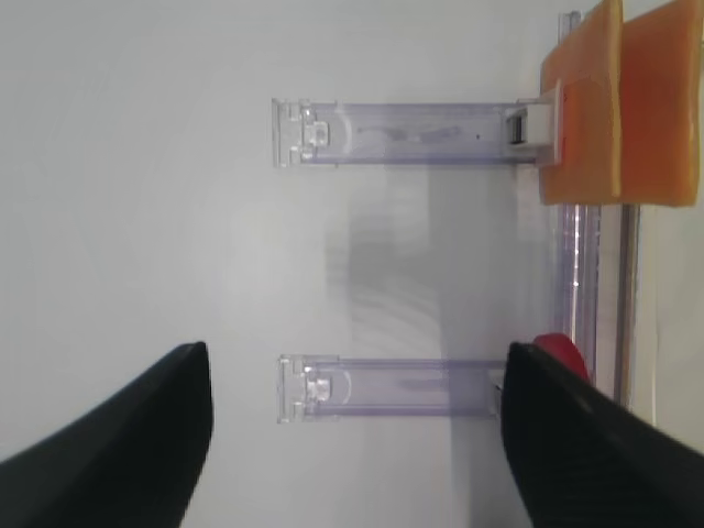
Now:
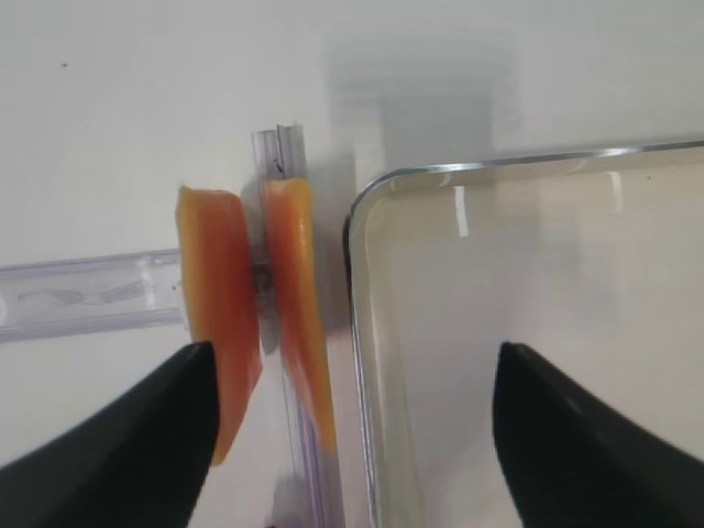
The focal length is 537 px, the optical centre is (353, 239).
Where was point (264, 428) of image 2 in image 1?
[531, 261]
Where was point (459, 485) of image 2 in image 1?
[687, 331]
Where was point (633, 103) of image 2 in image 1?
out of view
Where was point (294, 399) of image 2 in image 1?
[559, 239]
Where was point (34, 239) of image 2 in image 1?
[378, 85]
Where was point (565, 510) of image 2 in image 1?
on the gripper
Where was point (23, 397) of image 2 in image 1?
[347, 212]
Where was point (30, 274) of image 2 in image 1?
[370, 113]
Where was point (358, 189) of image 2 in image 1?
hidden
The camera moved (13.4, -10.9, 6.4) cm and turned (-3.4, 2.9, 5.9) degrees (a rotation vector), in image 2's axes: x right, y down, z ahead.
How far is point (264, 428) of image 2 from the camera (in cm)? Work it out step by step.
In image 1: (531, 261)
Lens distortion: small
Corrected for the turn = (531, 261) rotated by (3.4, -2.9, -5.9) degrees = (501, 212)
Shift in x = 501 - 264 = 237 px
Pixels from centre = 501 - 353 = 148 px
Depth = (focal length * move right - pixels from centre * move ahead) / shift = (537 * 13.4 - 148 * 6.4) / 237 = (7195.8 - 947.2) / 237 = 6248.6 / 237 = 26.4 cm
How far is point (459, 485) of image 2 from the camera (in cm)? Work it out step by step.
In image 1: (687, 331)
Lens distortion: small
Corrected for the turn = (687, 331) rotated by (3.4, -2.9, -5.9) degrees = (654, 264)
Shift in y = 264 - 485 = -221 px
Pixels from centre = 264 - 239 = 25 px
Depth = (focal length * move down - pixels from centre * move ahead) / shift = (537 * (-10.9) - 25 * 6.4) / (-221) = (-5853.3 - 160) / (-221) = -6013.3 / (-221) = 27.2 cm
